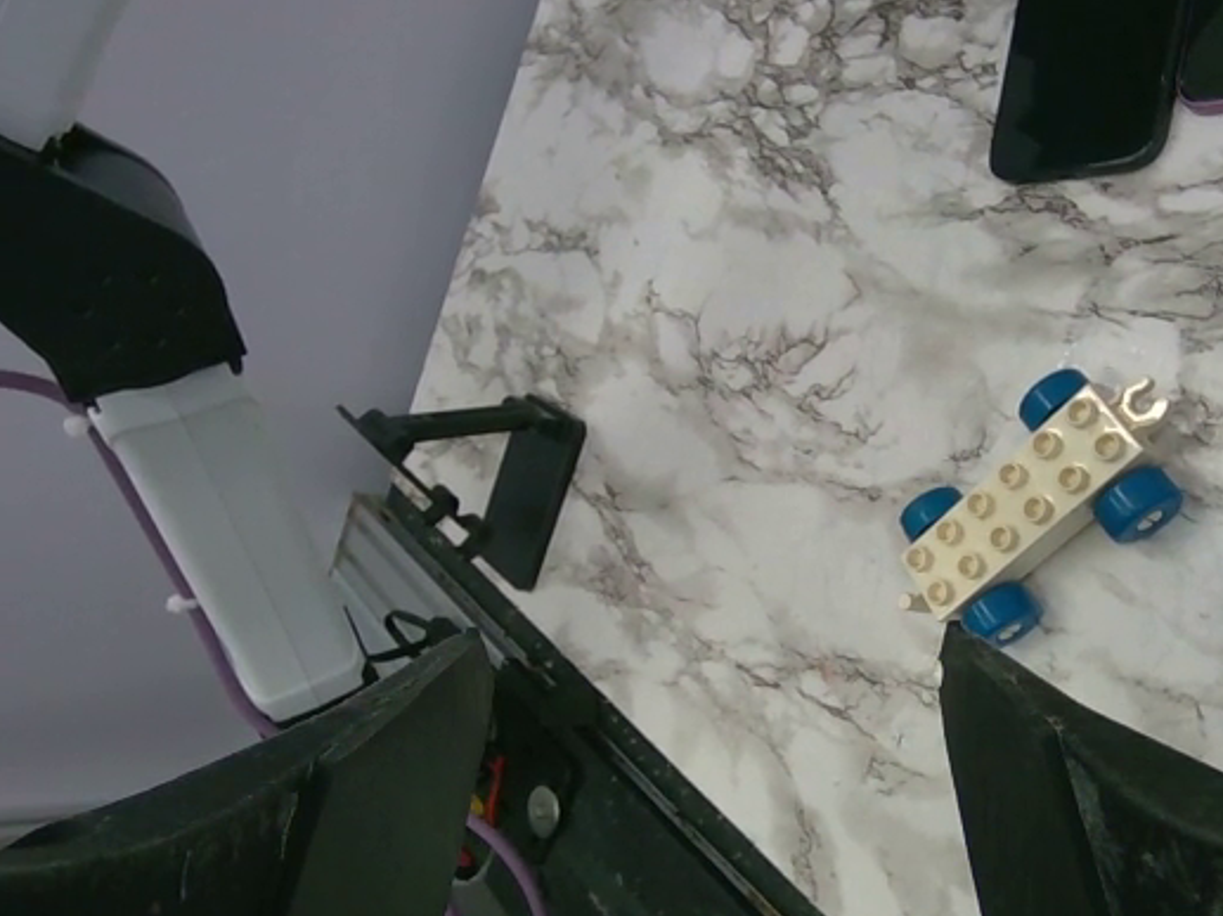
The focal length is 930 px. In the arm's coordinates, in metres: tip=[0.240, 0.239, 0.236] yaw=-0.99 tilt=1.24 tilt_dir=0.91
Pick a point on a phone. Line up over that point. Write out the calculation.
Phone: pixel (1101, 22)
Spot straight below the gripper: (1197, 696)
Offset right in the image ≈ 0.002 m
Offset up in the image ≈ 0.251 m
Image right, in the arm's axes = (cos(yaw), sin(yaw)) = (cos(-0.99), sin(-0.99)) = (0.549, -0.836)
Image up, in the arm's axes = (-sin(yaw), cos(yaw)) = (0.836, 0.549)
Move = offset right · image right + offset up · image up = 0.002 · (0.549, -0.836) + 0.251 · (0.836, 0.549) = (0.211, 0.136) m
Target = tip + move = (0.240, 0.239) + (0.211, 0.136) = (0.451, 0.375) m
Distance to move = √(0.211² + 0.136²) = 0.251 m
Lined up to begin with (within 0.02 m)? 0.251 ≥ 0.02, so no
